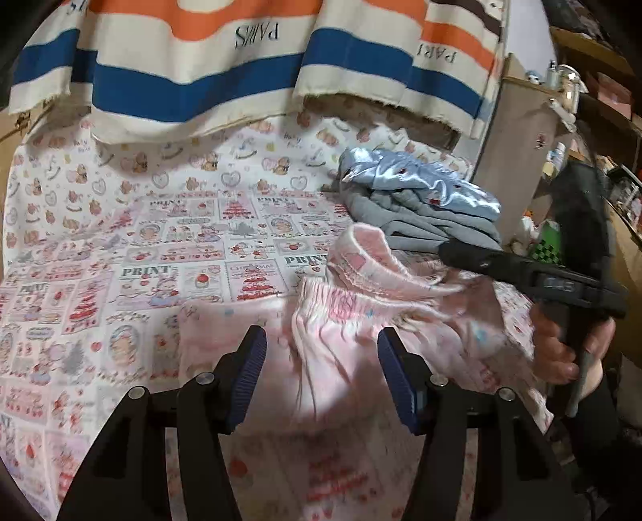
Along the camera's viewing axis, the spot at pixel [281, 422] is 0.117 meters out.
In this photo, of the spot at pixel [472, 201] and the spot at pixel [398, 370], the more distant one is the spot at pixel [472, 201].
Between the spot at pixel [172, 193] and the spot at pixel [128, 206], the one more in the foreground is the spot at pixel [128, 206].
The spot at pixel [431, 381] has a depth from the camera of 0.072 meters.
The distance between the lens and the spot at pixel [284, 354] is 0.142 meters.
